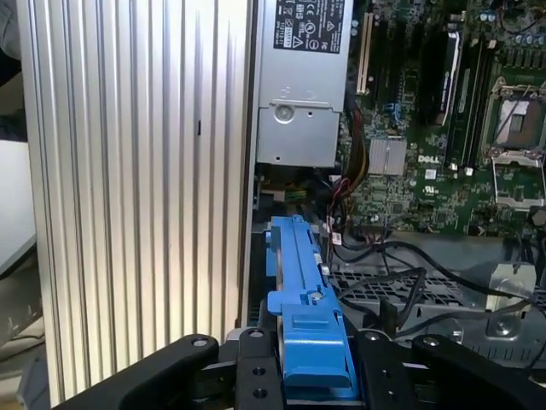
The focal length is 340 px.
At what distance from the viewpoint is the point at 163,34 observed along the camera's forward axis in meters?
0.430

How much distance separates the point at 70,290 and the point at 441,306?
50.6 centimetres

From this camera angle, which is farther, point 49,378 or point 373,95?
point 49,378

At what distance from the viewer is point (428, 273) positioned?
1.509 feet

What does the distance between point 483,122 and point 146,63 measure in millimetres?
434

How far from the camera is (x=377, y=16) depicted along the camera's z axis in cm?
38.7

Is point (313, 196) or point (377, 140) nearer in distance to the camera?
point (313, 196)

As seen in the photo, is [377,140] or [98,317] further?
[98,317]

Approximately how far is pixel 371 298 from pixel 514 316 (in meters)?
0.156

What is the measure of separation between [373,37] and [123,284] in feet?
1.544

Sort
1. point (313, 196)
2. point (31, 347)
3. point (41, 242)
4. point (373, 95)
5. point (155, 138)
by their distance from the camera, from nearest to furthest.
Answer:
point (313, 196)
point (373, 95)
point (155, 138)
point (41, 242)
point (31, 347)

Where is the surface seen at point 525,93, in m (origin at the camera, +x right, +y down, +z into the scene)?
(0.311, -0.142, 0.409)

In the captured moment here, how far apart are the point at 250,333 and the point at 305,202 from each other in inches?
10.85

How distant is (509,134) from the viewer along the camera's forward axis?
1.372ft

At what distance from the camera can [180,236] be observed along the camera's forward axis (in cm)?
48.2

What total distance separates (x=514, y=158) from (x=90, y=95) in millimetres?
553

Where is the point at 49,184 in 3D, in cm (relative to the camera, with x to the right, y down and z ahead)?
(-32.1, -3.7, 48.2)

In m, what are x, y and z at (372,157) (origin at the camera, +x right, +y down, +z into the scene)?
(0.123, -0.065, 0.418)

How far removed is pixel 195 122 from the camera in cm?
45.6

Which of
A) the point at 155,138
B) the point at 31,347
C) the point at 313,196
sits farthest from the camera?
the point at 31,347

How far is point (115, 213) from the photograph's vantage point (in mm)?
476

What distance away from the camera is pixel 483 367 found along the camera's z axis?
92mm

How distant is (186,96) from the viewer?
1.467ft
